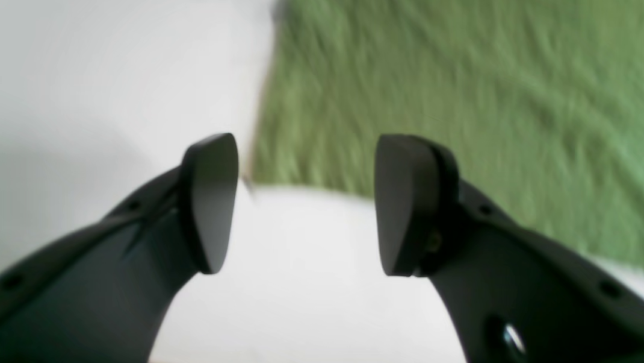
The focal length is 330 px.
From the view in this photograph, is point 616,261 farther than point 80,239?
Yes

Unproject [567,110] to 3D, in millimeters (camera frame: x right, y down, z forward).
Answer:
(204, -60, 277)

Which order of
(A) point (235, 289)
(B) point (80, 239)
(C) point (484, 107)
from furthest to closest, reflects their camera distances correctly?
(C) point (484, 107)
(A) point (235, 289)
(B) point (80, 239)

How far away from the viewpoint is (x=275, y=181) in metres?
0.205

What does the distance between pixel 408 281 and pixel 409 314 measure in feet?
0.062

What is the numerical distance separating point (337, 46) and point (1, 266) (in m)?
0.243

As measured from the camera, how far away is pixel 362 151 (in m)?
0.224

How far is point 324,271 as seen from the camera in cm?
19.8

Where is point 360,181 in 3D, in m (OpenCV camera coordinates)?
(0.025, 0.000, 0.218)

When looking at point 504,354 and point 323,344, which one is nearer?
point 504,354

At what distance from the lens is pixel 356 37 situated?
9.63 inches

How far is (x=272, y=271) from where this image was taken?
0.631 ft

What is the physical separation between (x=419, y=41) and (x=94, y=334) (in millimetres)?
267

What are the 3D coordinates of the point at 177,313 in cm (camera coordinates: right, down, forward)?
(-8.0, 7.2, 17.7)

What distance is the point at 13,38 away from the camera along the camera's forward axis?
0.200m

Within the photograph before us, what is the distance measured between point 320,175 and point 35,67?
19.3 centimetres

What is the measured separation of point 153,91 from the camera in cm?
20.7

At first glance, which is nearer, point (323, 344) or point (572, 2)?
point (323, 344)

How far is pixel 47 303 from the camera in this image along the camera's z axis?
5.2cm

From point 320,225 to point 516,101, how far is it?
7.56 inches

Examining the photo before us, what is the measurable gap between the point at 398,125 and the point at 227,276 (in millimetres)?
152

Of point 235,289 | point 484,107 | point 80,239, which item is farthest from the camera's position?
point 484,107

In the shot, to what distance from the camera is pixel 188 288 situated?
0.182 m
